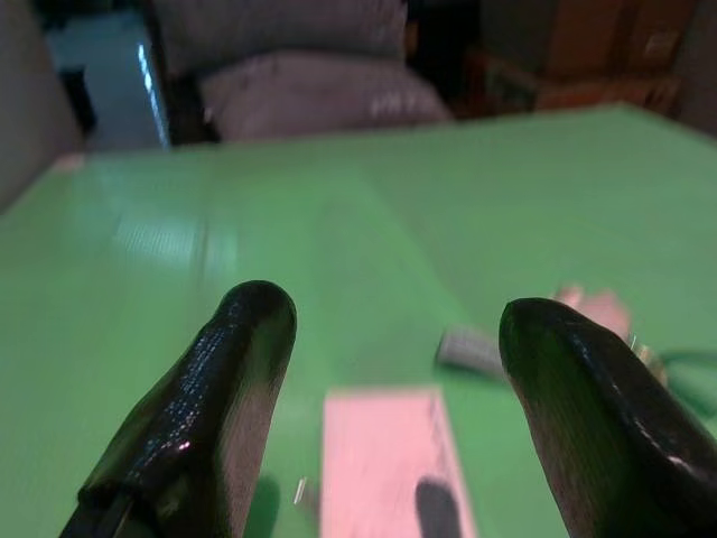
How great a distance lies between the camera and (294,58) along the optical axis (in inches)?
30.26

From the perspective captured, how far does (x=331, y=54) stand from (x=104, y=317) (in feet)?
2.27

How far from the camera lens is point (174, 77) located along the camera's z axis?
744 mm

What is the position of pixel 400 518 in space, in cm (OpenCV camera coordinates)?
(1.3, 8.2, 14.9)

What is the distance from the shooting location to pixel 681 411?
6.1cm

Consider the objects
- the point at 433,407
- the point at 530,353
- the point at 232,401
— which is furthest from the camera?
the point at 433,407

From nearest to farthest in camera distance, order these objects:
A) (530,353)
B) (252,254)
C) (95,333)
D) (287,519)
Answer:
(530,353) → (287,519) → (95,333) → (252,254)

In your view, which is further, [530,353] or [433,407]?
[433,407]

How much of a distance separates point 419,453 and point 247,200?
24.9cm

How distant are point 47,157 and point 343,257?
34.3 cm

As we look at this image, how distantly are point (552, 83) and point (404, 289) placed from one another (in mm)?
854

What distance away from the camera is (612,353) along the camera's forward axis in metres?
0.07

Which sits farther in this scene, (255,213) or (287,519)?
(255,213)

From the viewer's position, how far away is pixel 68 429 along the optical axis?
0.18m

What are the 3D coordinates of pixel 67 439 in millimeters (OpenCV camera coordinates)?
(-116, 68, 179)

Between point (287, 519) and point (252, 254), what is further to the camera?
point (252, 254)

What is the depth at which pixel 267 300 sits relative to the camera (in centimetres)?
9.0

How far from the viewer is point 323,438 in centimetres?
17.6

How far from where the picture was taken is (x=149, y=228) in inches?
12.65

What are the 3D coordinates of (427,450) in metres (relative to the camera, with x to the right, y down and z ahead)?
(0.025, 0.068, 0.170)

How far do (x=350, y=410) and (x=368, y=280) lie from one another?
0.315ft

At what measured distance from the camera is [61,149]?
465 millimetres

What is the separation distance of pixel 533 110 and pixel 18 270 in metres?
0.93
